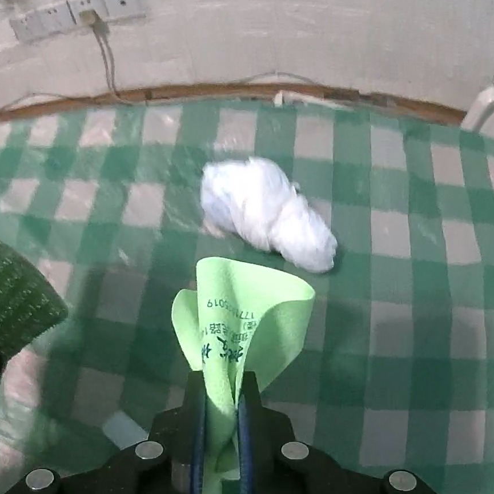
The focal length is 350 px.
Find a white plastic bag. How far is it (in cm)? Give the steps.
Pixel: (248, 199)
Edges: (203, 170), (336, 245)
Size in pixels = √((336 − 203)² + (245 − 170)²) = 153 px
Real size ≈ 9.3 cm
Distance = focal length × real size / size in pixels = 350 × 9.3 / 153 = 21.3 cm
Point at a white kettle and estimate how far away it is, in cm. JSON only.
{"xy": [489, 119], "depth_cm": 48.0}
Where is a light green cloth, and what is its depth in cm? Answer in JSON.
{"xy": [245, 317], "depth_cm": 12.1}
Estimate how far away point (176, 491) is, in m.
0.067
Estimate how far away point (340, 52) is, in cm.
62.3
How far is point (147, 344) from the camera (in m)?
0.221
